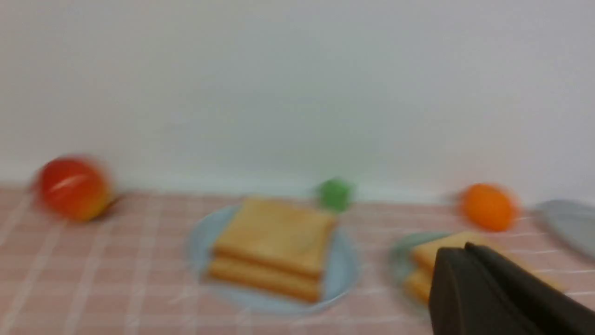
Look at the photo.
Operator: Not the length, the width: how wide is the toast at pixel (275, 236)? I need it in centimeters. Format: JSON
Robot: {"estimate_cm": 10.5}
Operator: What's the distance from my viewpoint to the toast at pixel (275, 236)? I need it in centimeters. Format: JSON
Robot: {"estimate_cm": 42.5}
Operator: Give me the depth of the plate at pixel (341, 275). I need it in centimeters. Format: JSON
Robot: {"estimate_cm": 44.6}
